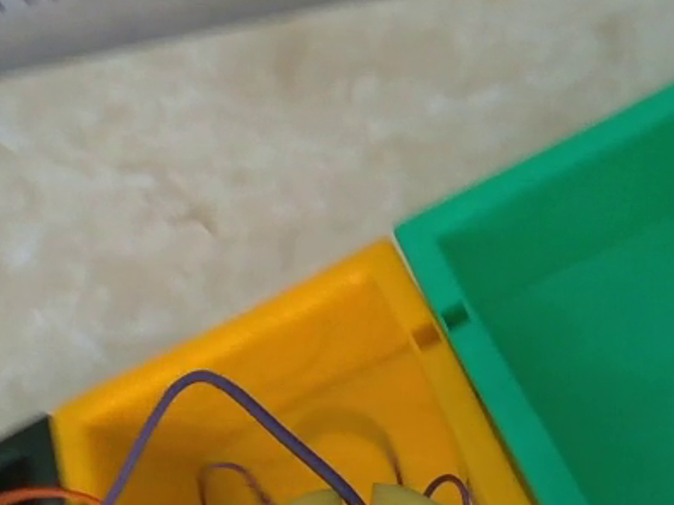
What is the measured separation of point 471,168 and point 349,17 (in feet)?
0.365

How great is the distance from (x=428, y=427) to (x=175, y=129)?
20.0cm

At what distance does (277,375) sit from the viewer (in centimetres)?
23.4

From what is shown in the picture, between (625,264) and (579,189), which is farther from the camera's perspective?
(625,264)

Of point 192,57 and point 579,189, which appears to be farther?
point 192,57

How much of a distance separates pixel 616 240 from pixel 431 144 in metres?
0.091

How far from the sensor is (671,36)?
0.947ft

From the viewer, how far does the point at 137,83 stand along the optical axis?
1.214 ft

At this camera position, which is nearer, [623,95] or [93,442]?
[93,442]

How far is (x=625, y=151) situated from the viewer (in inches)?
7.88

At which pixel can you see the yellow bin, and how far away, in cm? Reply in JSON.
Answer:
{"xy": [312, 326], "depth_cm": 21.2}

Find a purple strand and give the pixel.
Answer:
(260, 411)

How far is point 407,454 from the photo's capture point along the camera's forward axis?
0.812 ft

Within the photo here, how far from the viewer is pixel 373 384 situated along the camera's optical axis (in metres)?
0.261

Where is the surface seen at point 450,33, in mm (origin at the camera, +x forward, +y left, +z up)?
(323, -54, 104)

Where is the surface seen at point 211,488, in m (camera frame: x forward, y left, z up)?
(0.259, 0.049, -0.092)

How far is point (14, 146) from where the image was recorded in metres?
0.378

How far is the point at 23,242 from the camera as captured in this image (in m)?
0.349
